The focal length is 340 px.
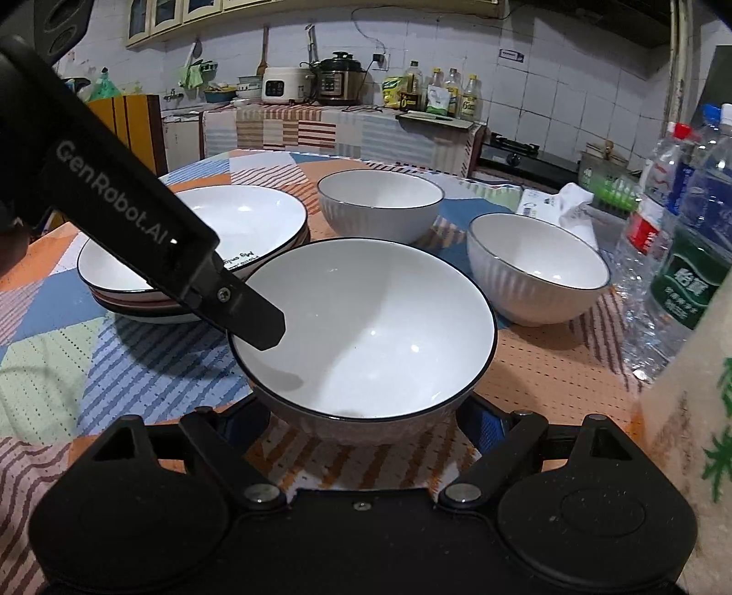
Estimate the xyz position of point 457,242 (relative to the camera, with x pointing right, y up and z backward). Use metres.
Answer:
(0.103, 0.080, -0.351)

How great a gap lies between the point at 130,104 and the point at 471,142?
1104 mm

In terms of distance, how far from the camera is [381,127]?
1.188 meters

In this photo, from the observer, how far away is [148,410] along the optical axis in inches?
6.80

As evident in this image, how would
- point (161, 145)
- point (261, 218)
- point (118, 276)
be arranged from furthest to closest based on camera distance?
1. point (161, 145)
2. point (261, 218)
3. point (118, 276)

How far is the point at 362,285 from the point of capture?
177mm

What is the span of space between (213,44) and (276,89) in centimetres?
84.2

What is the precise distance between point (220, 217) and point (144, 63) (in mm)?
2576

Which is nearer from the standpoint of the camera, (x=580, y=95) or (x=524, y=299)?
(x=524, y=299)

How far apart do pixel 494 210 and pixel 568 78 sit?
4.494 ft

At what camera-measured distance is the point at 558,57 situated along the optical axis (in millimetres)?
1020

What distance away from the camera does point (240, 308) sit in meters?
0.109

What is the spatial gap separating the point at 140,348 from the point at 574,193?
435 millimetres

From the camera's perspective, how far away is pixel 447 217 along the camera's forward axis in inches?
15.99

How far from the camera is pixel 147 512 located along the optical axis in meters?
0.043

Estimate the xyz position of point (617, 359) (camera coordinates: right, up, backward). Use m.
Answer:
(0.210, -0.034, -0.222)

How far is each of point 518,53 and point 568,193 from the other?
4.640ft

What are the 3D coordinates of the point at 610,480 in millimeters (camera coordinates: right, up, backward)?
(51, -33, -50)

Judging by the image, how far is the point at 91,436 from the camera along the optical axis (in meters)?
0.150

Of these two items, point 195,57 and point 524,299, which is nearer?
point 524,299

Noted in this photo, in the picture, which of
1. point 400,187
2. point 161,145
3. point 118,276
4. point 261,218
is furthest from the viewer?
point 161,145

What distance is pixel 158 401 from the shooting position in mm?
178

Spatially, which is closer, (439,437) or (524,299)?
(439,437)
